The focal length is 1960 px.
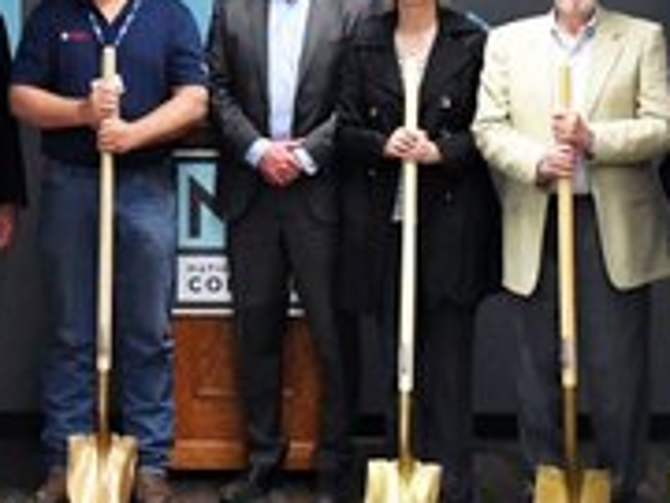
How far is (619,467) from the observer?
4.74 metres

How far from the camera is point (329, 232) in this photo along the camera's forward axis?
4915mm

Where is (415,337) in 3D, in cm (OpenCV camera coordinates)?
(19, 21, 488)

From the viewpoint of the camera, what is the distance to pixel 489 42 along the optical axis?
4.75 meters

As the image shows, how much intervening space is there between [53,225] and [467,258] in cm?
110

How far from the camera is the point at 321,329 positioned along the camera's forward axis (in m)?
4.97

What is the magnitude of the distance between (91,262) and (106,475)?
0.59m

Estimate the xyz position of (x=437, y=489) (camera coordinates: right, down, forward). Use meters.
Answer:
(0.24, 0.57, 4.73)

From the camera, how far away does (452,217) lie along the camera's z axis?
4799 mm

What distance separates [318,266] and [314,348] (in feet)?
0.90

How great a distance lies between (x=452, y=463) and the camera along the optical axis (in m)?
4.94

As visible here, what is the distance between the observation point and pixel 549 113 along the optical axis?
4.62 m

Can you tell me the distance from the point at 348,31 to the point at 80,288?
0.97 m

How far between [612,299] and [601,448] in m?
0.37

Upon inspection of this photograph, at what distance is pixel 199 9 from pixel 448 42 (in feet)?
5.58

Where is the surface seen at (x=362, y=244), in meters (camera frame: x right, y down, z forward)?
(0.07, -0.02, 4.90)

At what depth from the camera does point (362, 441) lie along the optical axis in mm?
6340

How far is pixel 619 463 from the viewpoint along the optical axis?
4.74 m
